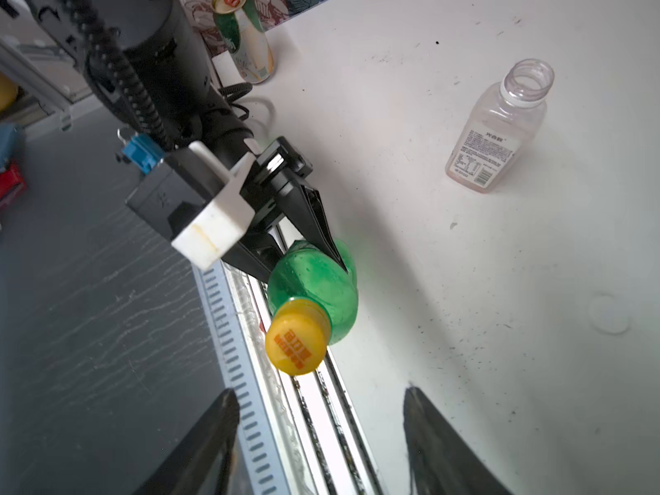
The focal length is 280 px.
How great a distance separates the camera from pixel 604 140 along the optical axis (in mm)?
391

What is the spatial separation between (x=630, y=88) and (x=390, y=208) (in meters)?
0.383

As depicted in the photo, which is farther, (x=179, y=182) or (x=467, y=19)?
(x=467, y=19)

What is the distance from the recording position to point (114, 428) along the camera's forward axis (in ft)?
1.150

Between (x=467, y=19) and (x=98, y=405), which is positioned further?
(x=467, y=19)

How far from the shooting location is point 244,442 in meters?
0.334

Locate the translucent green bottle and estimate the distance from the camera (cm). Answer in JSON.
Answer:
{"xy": [313, 288], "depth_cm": 16.7}

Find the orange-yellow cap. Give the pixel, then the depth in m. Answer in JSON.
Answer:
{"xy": [296, 342], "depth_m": 0.125}

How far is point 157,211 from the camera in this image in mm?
119

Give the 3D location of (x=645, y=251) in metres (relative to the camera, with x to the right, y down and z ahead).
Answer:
(0.382, 0.004, 0.347)

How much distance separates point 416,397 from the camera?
89 mm

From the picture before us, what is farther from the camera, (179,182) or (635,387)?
(635,387)

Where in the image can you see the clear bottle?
(494, 129)

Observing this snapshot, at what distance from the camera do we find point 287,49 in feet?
1.644

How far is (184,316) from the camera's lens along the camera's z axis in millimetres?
382

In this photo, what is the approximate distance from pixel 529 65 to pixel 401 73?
0.796ft

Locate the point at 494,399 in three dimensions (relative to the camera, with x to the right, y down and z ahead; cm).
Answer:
(18.6, 16.0, 32.1)

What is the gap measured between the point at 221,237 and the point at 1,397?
52.2cm

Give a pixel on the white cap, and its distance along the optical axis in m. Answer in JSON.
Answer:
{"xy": [609, 316], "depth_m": 0.331}

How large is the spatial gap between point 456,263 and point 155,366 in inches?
16.51

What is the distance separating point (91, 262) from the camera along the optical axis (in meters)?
0.419
